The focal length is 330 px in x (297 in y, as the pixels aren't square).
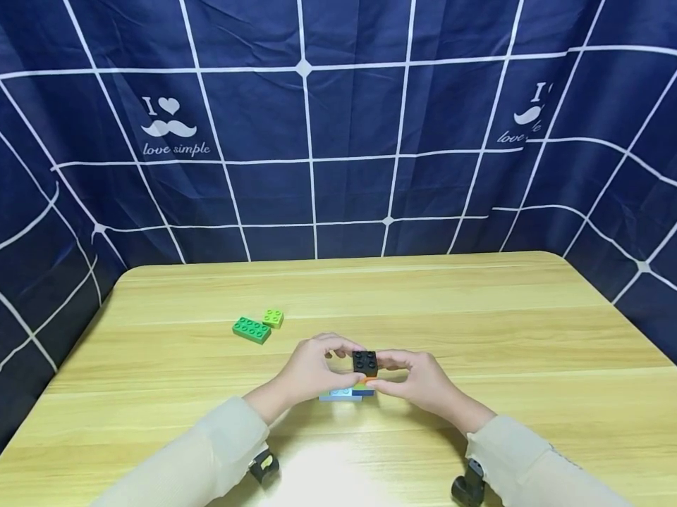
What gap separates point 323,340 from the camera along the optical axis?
0.435 meters

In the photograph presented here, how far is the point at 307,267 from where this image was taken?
73.2 cm

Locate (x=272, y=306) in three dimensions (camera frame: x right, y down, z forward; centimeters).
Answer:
(-13.0, 11.6, 63.3)

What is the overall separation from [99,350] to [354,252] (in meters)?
0.535

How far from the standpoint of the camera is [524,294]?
700 millimetres

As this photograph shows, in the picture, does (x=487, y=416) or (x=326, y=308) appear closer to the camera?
(x=487, y=416)

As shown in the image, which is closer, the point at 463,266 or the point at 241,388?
the point at 241,388

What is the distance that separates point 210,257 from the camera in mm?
720

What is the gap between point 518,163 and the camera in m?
0.650

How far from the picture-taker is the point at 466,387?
0.513 m

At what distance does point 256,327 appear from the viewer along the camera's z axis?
581mm

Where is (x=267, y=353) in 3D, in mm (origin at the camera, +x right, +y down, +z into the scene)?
(-123, 190, 556)

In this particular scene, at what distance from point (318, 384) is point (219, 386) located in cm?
19.9

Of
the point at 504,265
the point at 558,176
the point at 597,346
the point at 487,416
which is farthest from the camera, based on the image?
the point at 504,265

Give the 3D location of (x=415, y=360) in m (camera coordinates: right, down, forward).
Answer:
(0.102, 0.158, 0.444)

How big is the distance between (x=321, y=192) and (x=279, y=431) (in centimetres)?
44.9

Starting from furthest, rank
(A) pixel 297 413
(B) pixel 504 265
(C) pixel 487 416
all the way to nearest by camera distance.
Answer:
1. (B) pixel 504 265
2. (A) pixel 297 413
3. (C) pixel 487 416

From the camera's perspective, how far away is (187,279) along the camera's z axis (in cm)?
69.0

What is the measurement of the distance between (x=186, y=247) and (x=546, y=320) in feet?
2.446

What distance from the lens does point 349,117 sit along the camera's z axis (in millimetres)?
536

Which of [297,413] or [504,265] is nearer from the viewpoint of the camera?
[297,413]

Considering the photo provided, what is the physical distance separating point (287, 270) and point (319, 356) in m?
0.334

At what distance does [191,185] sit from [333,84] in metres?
0.323
